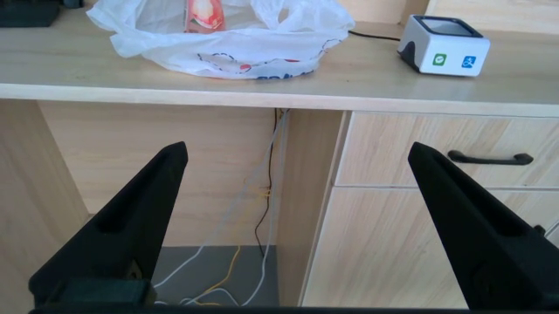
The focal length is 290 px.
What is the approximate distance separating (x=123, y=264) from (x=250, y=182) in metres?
0.976

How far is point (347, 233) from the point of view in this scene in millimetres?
551

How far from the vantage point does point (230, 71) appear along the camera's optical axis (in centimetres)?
37.2

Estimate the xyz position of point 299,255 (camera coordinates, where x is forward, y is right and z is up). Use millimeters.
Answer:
(700, 51, -223)

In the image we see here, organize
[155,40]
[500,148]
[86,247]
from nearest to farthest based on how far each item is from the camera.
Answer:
1. [86,247]
2. [155,40]
3. [500,148]

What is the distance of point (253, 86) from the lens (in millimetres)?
369

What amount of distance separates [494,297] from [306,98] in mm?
310

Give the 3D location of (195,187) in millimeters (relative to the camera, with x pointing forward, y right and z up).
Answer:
(1058, -308, -85)

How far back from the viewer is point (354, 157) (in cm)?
43.6

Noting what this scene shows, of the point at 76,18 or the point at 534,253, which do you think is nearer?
the point at 534,253

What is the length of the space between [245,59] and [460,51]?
1.076 feet

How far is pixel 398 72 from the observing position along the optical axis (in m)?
0.439

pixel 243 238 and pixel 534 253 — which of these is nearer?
pixel 534 253

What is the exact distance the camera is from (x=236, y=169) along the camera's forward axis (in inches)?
39.69

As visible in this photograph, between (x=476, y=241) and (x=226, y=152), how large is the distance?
0.908m

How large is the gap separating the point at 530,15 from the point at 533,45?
234 millimetres

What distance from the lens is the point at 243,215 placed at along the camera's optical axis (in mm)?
1162

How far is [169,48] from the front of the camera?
347 mm

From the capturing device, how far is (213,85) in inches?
14.33

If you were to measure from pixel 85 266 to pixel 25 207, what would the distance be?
3.362ft

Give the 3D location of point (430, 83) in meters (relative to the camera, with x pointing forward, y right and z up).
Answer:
(0.419, 0.226, 0.121)

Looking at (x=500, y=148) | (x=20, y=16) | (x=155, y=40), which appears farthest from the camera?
(x=20, y=16)

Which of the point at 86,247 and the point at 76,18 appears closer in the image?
the point at 86,247
